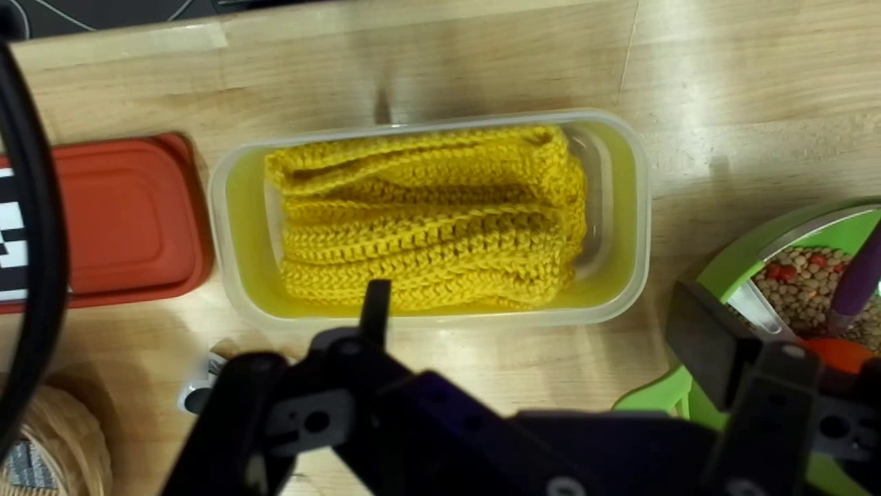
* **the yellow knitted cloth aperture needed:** 3.8 inches
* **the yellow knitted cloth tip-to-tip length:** 7.2 inches
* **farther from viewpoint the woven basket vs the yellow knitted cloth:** The woven basket
